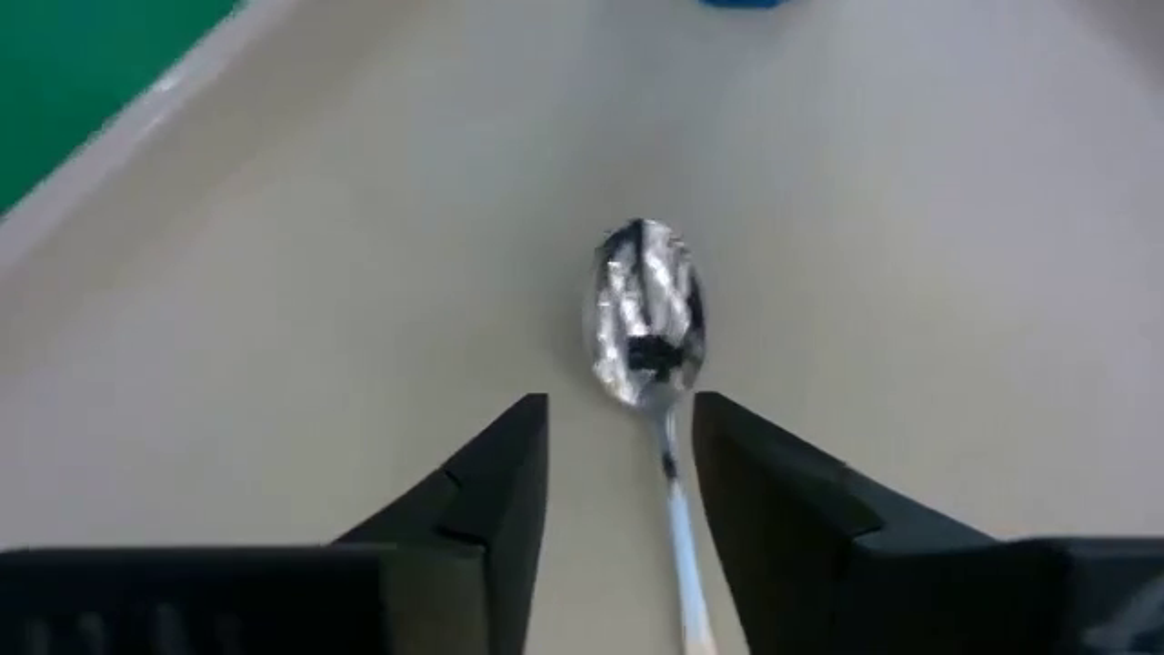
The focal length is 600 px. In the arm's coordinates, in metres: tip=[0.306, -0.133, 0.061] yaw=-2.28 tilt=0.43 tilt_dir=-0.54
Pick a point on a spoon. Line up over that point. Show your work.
Spoon: pixel (641, 335)
Where the gripper would land: (633, 406)
Error right in the image ≈ 0.002 m
Error up in the image ≈ 0.019 m
Image right, in the arm's axes = (cos(yaw), sin(yaw)) = (cos(-2.28), sin(-2.28)) = (-0.651, -0.759)
Image up, in the arm's axes = (-sin(yaw), cos(yaw)) = (0.759, -0.651)
Move = error right × image right + error up × image up = 0.002 × (-0.651, -0.759) + 0.019 × (0.759, -0.651) = (0.013, -0.014) m
Target = tip + move = (0.306, -0.133) + (0.013, -0.014) = (0.319, -0.147) m
Distance to move = √(0.013² + (-0.014)²) = 0.019 m
Lined up to begin with (within 0.02 m)? 0.019 < 0.02, so yes
